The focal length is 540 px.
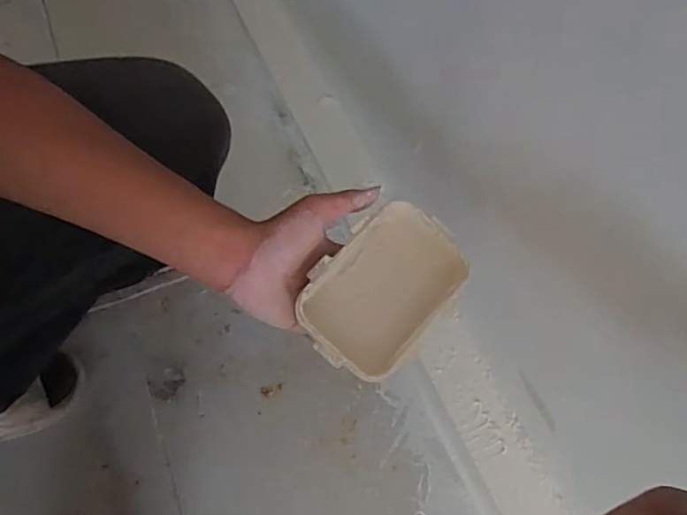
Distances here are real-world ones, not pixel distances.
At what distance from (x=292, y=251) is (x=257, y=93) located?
0.564 meters

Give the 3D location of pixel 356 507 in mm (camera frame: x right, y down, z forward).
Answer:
(17, 309, 651)

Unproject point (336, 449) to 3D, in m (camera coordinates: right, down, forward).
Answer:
(-0.008, 0.247, 0.685)

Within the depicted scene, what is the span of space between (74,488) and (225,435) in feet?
0.595

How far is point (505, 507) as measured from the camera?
59.8cm

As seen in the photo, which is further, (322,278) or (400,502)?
(400,502)

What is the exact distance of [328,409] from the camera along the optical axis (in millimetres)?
706

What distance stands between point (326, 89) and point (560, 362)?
1.730ft

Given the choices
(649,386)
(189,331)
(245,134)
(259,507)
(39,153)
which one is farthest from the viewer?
(245,134)

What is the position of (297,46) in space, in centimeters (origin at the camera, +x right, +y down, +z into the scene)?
(-7.2, -34.0, 90.8)

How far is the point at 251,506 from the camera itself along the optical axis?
25.64 inches

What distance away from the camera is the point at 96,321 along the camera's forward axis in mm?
756

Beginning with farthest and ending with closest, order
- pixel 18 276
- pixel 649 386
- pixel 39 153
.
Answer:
pixel 649 386, pixel 18 276, pixel 39 153

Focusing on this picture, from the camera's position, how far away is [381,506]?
0.652 meters

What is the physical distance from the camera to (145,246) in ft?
1.381

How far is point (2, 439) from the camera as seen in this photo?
2.159ft

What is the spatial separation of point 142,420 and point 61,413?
9.5 cm

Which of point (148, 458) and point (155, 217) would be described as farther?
point (148, 458)

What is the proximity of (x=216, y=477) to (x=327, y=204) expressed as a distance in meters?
0.413

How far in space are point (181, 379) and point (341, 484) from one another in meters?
0.252

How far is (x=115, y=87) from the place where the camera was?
51.1 centimetres

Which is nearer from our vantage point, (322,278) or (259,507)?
(322,278)

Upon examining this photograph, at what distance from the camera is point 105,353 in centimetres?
73.5
